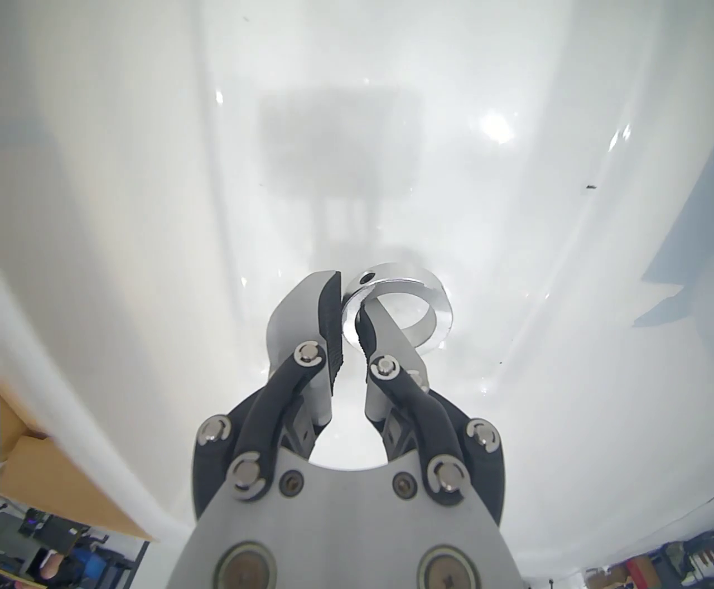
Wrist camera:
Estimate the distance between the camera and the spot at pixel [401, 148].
113 millimeters

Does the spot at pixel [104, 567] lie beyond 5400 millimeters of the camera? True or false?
False

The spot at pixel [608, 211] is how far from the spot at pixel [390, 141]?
111 millimeters

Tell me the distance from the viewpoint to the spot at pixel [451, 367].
179 millimeters

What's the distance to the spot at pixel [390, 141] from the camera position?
112 millimeters

